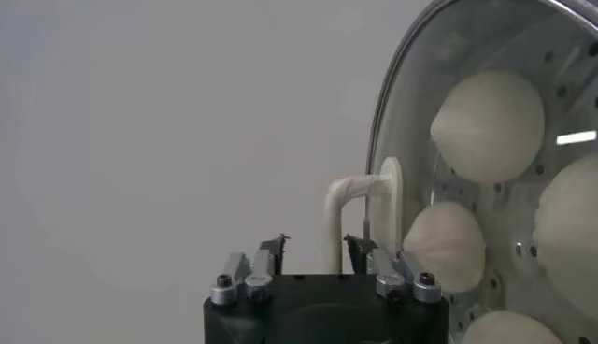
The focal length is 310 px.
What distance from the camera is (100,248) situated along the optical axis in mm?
468

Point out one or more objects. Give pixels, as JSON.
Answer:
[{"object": "handle", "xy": [334, 220]}]

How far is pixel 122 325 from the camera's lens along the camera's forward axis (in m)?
0.465

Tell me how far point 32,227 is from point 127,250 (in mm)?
149

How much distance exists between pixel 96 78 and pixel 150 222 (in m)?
0.242

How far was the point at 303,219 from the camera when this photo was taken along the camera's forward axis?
0.496 meters

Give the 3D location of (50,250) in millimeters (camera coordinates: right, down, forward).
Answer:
(-382, 118, 465)

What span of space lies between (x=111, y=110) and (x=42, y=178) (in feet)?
0.481

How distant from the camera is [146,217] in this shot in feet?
1.560

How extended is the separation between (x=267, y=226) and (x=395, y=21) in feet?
1.343

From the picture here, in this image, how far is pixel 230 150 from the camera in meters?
0.491

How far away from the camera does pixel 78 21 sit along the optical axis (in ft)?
1.573

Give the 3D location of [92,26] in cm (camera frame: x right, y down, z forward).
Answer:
(-33.0, -23.2, 48.1)

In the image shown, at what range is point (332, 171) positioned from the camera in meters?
0.503

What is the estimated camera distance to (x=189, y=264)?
478mm
